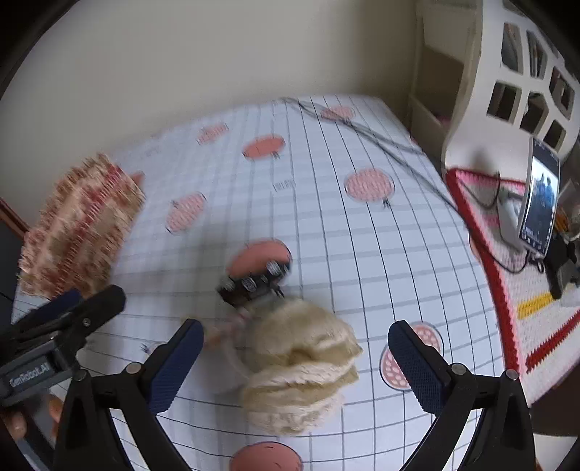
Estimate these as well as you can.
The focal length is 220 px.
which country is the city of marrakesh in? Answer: marrakesh is in morocco.
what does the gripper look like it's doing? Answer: reaching toward items on a patterned surface
The spot at column 253, row 283 — depth? Round it. Tell me briefly. Answer: About 19cm.
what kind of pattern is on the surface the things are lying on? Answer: it's a white surface with a grid of thin dark lines and some reddish round spots.
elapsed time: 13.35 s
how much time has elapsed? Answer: 13.35 s
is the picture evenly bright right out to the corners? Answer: no, some of the corners are noticeably darker than the middle.
Checking: how far is the spot at pixel column 246, row 362 from the spot at column 253, row 283? Round it. Tell me briefly. Answer: approx 7cm
